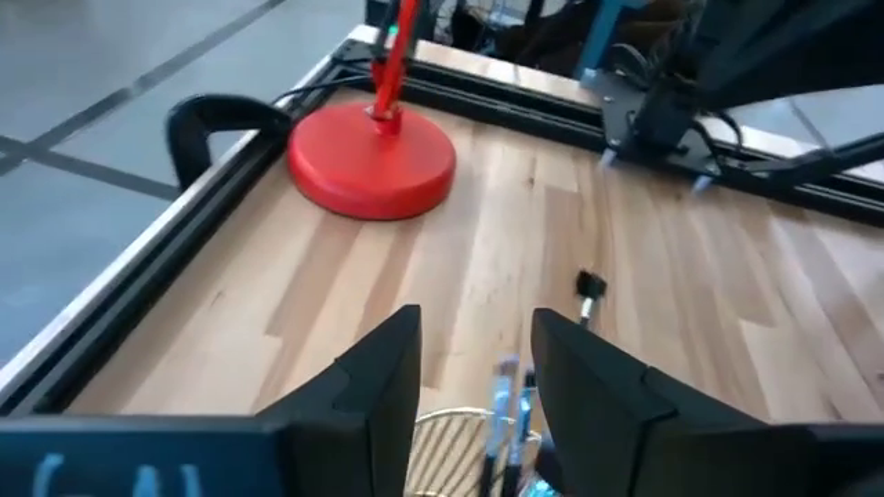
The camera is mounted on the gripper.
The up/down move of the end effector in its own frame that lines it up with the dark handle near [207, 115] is 3.7 cm up.
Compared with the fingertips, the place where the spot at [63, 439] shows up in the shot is lower.
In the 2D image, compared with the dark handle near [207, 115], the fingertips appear lower.
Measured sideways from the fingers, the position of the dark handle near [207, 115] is 20.5 cm left.
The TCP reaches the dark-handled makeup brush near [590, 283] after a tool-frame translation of 10.2 cm right, 8.7 cm down and 22.4 cm forward.
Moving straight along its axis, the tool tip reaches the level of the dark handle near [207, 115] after 28.2 cm.
